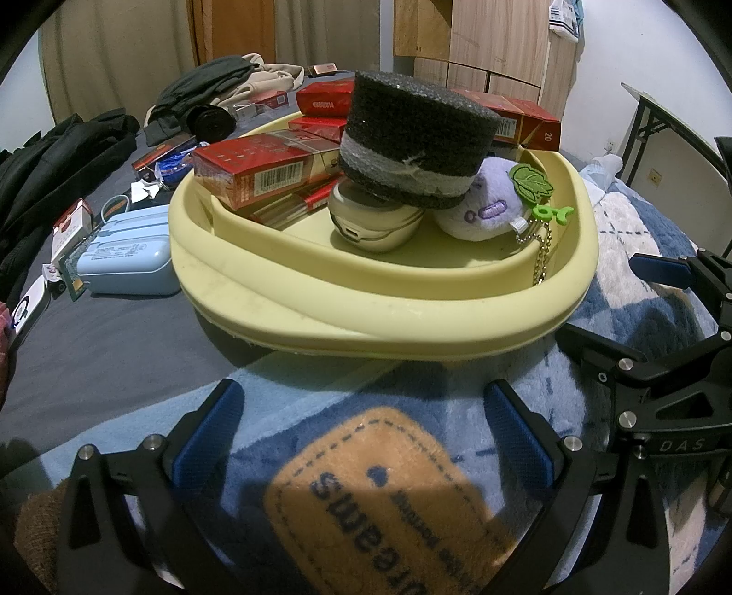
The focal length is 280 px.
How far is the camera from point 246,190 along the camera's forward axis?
128 millimetres

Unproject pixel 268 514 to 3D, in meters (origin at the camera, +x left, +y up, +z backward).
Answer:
(0.032, -0.073, -0.071)

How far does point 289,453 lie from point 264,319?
0.048 meters

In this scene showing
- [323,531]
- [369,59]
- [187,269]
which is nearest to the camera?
[323,531]

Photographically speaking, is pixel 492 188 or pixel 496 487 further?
pixel 492 188

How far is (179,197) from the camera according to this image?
5.10 inches

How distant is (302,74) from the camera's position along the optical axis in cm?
44.5

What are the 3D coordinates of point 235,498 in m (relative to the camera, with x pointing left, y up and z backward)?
(0.045, -0.070, -0.073)

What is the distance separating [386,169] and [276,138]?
10.1 cm

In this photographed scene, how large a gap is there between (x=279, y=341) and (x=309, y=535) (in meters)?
0.068

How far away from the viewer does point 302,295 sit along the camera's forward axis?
83mm

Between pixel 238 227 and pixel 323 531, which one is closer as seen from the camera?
pixel 323 531

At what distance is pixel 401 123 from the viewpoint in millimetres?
80

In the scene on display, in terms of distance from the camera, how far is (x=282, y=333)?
0.264ft

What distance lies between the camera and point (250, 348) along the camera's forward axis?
0.116 meters

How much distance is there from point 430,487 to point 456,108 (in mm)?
125

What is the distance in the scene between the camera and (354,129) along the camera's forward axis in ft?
0.304

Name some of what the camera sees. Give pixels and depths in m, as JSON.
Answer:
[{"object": "blue case", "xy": [126, 271], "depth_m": 0.121}]
